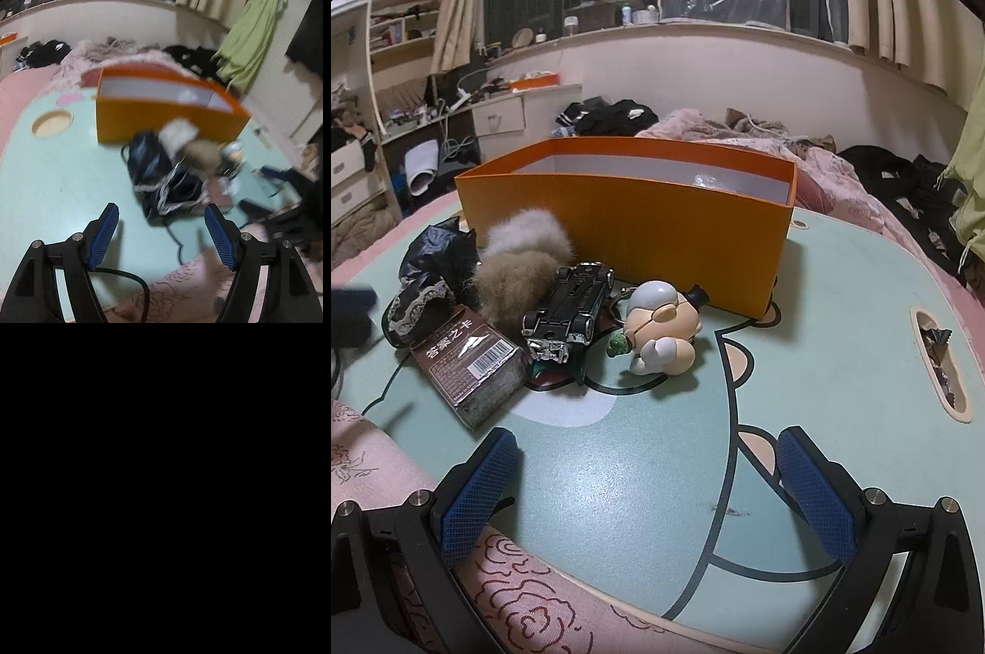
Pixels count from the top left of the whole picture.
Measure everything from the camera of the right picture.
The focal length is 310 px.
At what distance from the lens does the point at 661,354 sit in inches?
5.30

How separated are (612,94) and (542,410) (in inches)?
63.01

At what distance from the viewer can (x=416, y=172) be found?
1.162 meters

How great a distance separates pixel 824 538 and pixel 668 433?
3.05 inches

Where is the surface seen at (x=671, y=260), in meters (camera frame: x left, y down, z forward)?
(-0.008, -0.038, 0.178)

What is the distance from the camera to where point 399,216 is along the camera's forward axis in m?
1.245

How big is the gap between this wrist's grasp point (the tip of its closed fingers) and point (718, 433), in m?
0.030

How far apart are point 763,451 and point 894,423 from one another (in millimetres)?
86

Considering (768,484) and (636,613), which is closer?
(636,613)

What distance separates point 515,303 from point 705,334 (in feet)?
0.333

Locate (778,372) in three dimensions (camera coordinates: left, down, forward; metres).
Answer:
(-0.063, 0.023, 0.155)

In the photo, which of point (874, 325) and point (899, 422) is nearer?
point (899, 422)

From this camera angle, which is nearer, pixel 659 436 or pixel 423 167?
pixel 659 436

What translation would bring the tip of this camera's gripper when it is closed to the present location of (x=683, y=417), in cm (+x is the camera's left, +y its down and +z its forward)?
(-1.5, -0.5, 0.8)

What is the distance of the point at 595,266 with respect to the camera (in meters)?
0.172

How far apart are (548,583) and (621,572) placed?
0.087 feet

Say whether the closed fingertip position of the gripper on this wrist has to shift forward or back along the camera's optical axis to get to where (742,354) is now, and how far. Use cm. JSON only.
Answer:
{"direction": "forward", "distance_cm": 3.6}

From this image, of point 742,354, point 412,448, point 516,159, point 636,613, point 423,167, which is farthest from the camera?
point 423,167

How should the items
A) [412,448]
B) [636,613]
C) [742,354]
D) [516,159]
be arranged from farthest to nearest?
1. [516,159]
2. [742,354]
3. [412,448]
4. [636,613]

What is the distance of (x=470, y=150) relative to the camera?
50.43 inches

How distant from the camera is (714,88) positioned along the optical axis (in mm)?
1056

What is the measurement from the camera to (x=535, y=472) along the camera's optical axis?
0.111 meters

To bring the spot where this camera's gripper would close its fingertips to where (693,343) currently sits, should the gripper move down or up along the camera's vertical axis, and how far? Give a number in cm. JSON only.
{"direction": "up", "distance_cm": 3.6}

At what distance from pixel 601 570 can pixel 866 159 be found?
4.453 ft

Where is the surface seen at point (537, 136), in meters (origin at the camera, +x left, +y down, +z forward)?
(0.581, -0.956, 1.262)

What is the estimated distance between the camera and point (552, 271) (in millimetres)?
163

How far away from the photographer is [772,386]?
5.83 inches
